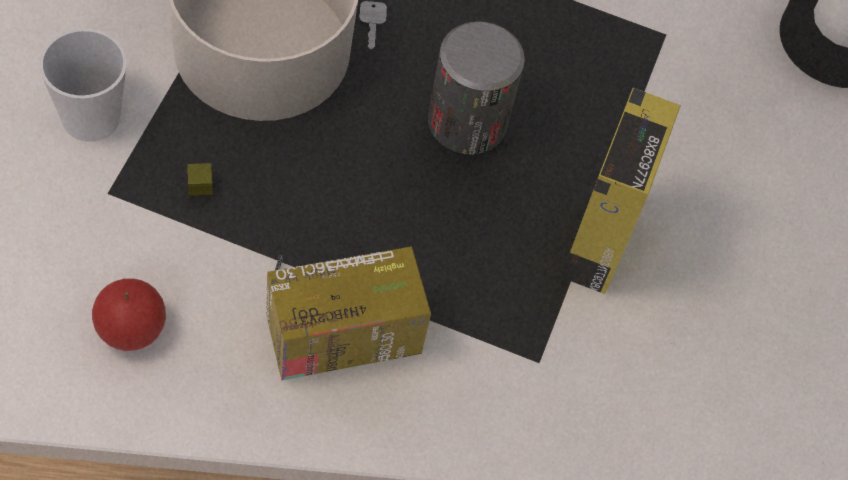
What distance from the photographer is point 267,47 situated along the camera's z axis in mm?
1471

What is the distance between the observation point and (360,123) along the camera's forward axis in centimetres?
144.4

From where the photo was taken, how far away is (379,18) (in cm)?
150.2

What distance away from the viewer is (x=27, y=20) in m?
1.46

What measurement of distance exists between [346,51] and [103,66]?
218 millimetres

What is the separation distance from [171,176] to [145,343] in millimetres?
180

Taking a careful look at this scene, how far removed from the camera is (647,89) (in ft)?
4.92

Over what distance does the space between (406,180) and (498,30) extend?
15.9 cm

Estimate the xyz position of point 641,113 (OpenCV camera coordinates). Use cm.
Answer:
(17.6, -10.2, 127.1)

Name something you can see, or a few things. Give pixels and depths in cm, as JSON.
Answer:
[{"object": "key", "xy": [372, 18], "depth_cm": 150.2}, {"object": "box", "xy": [346, 312], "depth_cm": 126.0}]

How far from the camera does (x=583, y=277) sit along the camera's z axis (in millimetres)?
1371

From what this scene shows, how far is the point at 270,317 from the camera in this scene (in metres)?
1.31

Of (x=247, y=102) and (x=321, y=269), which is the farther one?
(x=247, y=102)

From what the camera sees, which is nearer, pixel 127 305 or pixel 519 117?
pixel 127 305

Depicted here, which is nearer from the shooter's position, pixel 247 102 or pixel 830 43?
pixel 247 102

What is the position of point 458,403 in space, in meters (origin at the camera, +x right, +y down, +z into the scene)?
(0.029, 0.137, 1.316)

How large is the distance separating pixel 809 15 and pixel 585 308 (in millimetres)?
389

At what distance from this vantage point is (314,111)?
4.743 ft
